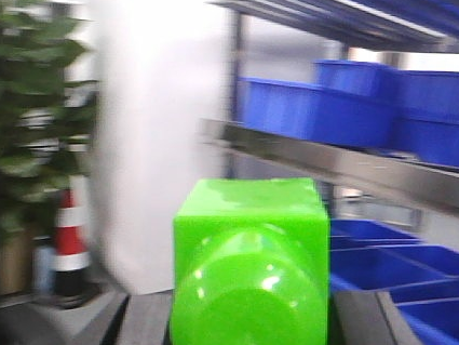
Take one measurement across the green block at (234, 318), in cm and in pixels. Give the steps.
Real size ≈ 2.7 cm
Edge pixels: (170, 317), (327, 320)
Size in the image = √((327 − 170)² + (320 − 317)²) = 157 px
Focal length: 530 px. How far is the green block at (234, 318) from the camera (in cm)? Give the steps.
Depth = focal length × real size / size in the image = 530 × 2.7 / 157 = 9.1 cm
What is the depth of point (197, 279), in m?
0.09
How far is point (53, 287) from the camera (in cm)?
260.4
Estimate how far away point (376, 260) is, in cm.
204.2
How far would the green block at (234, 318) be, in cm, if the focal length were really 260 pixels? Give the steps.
Depth = focal length × real size / size in the image = 260 × 2.7 / 157 = 4.5 cm
